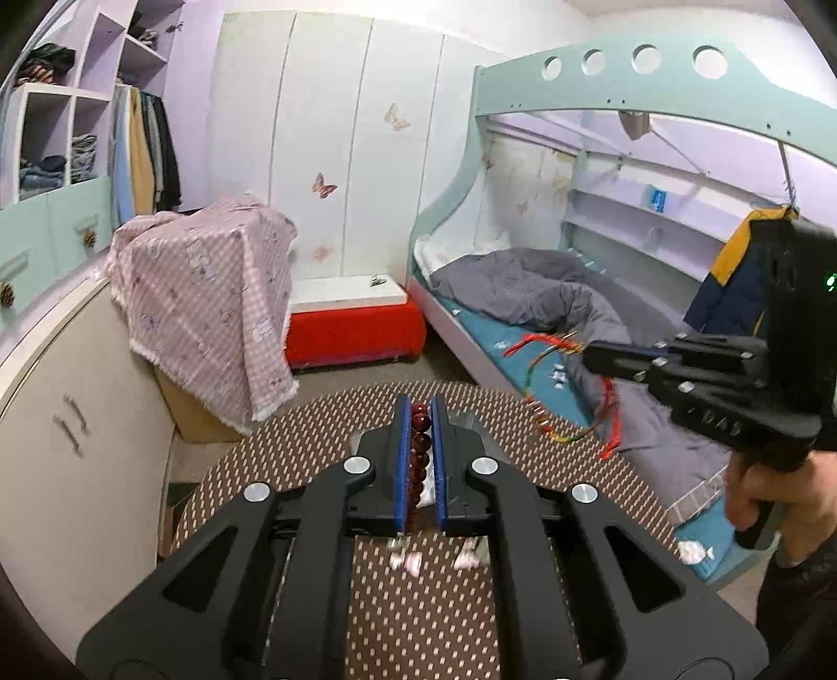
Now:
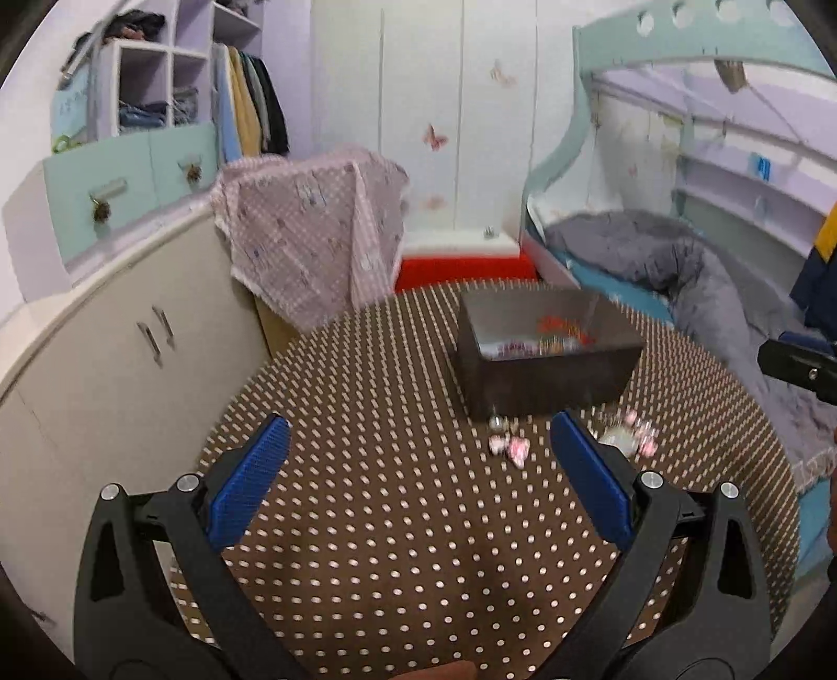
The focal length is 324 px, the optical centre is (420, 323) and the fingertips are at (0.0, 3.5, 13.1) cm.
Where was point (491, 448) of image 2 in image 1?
[391, 564]
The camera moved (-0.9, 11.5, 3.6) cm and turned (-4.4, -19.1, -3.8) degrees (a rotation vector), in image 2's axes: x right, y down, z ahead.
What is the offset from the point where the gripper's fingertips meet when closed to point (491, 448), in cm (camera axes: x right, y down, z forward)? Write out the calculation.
Match in image 1: (391, 564)
Lens distortion: too large to triangulate
Depth ≈ 21.3 cm
Right of the camera ≈ 5.0 cm
Down from the camera ≈ 8.8 cm
From the fingertips = (right, down, depth) - fingertips = (5.0, 8.8, 21.3) - (0.0, 3.5, 13.1) = (5.0, 5.3, 8.2) cm
Between the fingers? no
